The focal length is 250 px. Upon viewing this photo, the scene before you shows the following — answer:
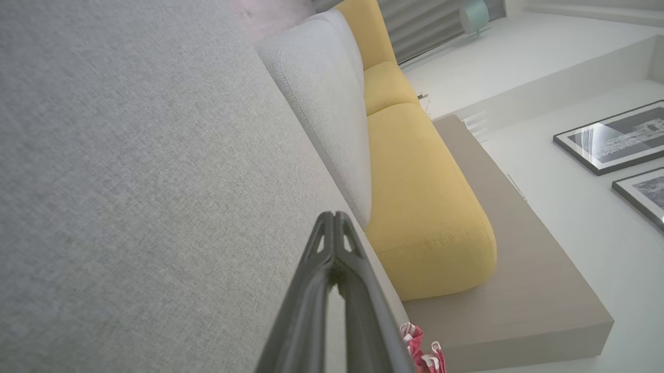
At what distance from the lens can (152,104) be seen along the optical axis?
0.161m

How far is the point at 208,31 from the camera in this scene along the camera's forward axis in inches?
9.78

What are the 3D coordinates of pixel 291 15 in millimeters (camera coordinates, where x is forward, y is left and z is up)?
(1971, 319, 1443)

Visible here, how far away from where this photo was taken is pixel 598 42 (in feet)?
5.405

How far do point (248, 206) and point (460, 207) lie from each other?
73.2 cm

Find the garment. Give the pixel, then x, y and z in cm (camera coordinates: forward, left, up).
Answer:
[417, 341], at (50.1, -17.0, -28.8)

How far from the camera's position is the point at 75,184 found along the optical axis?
0.372 ft

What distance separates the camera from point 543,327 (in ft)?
2.323

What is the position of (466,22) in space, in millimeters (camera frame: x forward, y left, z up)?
(2736, -1484, 1957)

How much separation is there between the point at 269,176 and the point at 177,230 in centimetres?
11.5

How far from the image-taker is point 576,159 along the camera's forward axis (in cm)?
139.1

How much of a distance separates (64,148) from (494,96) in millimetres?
2172

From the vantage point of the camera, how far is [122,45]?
153mm

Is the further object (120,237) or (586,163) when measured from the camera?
(586,163)

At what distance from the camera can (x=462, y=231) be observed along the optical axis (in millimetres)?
726

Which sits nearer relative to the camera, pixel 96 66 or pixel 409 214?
pixel 96 66

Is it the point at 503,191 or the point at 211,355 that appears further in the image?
the point at 503,191

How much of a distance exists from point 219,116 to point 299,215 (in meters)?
0.127
